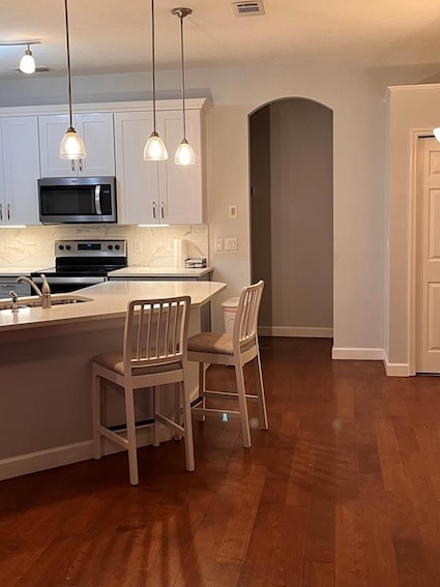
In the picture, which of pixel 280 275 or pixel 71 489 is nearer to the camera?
pixel 71 489

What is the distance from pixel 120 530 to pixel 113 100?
14.8 ft

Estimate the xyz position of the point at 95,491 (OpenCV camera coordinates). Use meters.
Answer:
(-0.64, 1.02, 3.54)

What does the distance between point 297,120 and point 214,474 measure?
15.0 ft

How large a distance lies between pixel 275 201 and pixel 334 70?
5.56 ft

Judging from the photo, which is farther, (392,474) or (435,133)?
(435,133)

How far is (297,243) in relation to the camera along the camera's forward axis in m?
7.43

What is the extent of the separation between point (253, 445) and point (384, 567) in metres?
1.46

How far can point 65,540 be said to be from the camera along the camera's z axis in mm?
3025

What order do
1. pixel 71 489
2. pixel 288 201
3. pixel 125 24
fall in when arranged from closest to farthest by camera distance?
pixel 71 489
pixel 125 24
pixel 288 201

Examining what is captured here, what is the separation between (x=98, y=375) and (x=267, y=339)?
382cm

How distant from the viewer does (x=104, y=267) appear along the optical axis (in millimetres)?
6557

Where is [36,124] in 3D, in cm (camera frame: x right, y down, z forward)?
(-170, -157, 631)

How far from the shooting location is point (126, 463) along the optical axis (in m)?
3.93

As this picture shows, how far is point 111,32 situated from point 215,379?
2.86 metres

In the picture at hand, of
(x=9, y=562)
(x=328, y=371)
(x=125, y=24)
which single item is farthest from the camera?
(x=328, y=371)

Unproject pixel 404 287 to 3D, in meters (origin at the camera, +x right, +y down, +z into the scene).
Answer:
(1.52, -0.05, 5.71)

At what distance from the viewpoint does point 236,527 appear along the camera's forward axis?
3.14 meters

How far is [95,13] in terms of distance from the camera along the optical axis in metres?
4.40

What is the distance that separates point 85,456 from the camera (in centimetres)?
398

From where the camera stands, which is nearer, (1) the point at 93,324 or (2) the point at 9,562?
(2) the point at 9,562

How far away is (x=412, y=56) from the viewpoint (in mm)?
5916

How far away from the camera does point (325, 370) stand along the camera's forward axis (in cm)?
601
